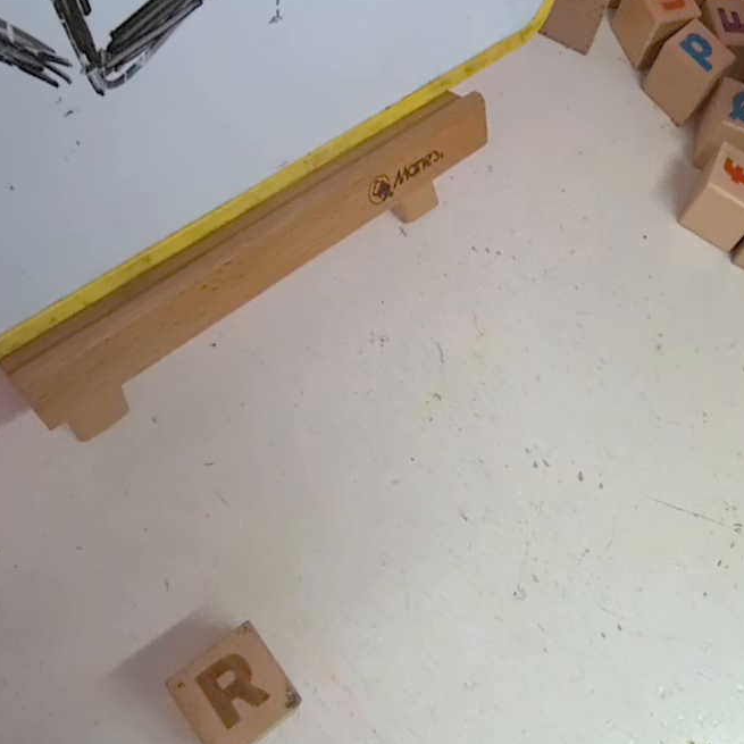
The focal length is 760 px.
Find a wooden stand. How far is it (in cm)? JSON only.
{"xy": [72, 372], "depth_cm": 23.0}
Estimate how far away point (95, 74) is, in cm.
21.1
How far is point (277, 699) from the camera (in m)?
0.238
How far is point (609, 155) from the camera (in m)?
0.385
